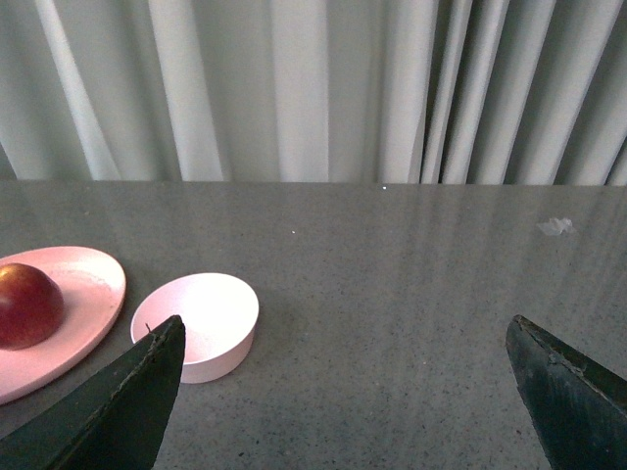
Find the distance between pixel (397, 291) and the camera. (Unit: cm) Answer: Roughly 46.9 centimetres.
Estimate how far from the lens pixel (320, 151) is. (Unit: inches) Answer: Roughly 27.0 inches.
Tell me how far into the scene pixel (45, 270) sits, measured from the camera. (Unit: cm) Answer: Roughly 48.8 centimetres.
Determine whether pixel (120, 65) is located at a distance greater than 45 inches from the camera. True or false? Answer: False.
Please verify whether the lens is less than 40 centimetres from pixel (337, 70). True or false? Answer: False.
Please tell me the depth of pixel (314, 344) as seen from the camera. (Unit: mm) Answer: Roughly 400 millimetres.
